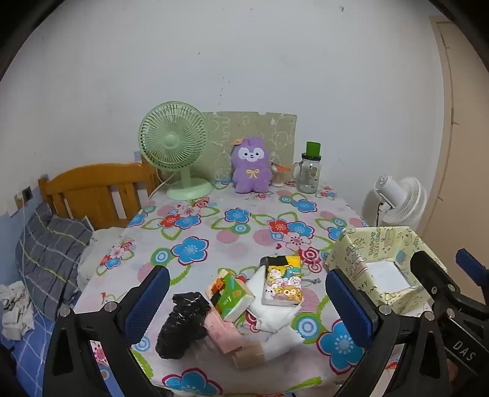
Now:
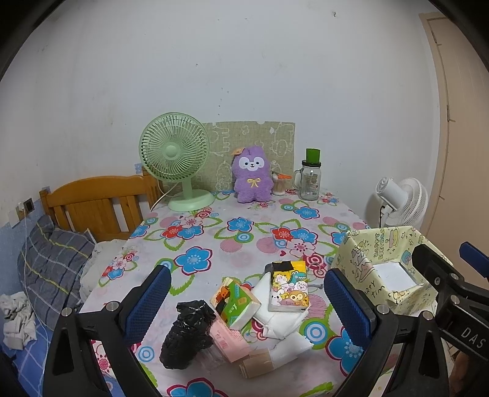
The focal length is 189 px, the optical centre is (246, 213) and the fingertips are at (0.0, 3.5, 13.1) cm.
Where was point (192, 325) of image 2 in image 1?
[187, 316]
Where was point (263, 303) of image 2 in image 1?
[257, 297]
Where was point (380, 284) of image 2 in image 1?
[372, 284]
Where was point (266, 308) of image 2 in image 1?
[260, 302]
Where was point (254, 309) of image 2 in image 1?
[248, 302]
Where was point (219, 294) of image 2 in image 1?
[214, 285]
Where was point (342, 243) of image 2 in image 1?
[338, 239]
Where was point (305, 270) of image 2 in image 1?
[299, 265]
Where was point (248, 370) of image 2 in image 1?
[240, 361]
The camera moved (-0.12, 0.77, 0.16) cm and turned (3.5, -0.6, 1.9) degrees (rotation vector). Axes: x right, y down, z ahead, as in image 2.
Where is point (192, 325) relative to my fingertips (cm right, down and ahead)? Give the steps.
Match in image 1: (187, 316)
Lens distortion: too large to triangulate
Estimated depth ≈ 19.2 cm
Right of the camera ≈ -6.6 cm
Down from the camera ≈ 13.6 cm
From the fingertips = (right, down, depth) − fingertips = (-6.6, 13.6, 19.2) − (0.0, 3.5, 13.1) = (-6.6, 10.1, 6.1) cm
Between the fingers? no
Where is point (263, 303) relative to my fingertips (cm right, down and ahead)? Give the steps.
Match in image 1: (257, 297)
Lens distortion: small
Without the rotation = (257, 297) rotated by (-3.5, 0.6, -1.9) degrees = (262, 311)
Shift in y = 311 − 303 = 8 px, too small to triangulate
Estimated depth ≈ 25.2 cm
Right of the camera ≈ 2.5 cm
Down from the camera ≈ 13.2 cm
From the fingertips = (right, down, depth) − fingertips = (2.5, 13.2, 25.2) − (0.0, 3.5, 13.1) = (2.5, 9.7, 12.1) cm
Between the fingers? no
